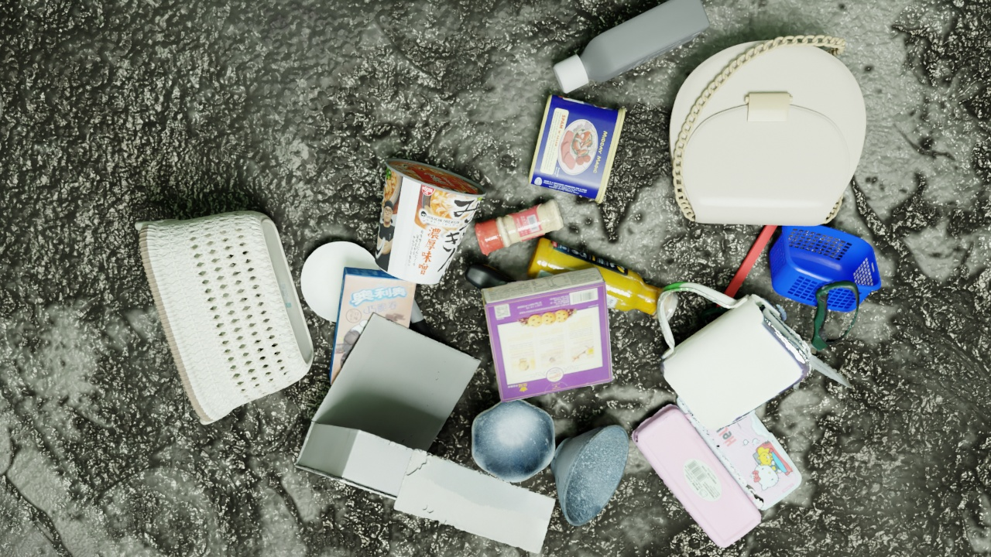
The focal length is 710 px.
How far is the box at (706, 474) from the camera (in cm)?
92.4
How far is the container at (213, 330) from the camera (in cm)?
84.4
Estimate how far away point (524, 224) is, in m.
0.863
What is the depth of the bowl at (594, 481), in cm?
91.0
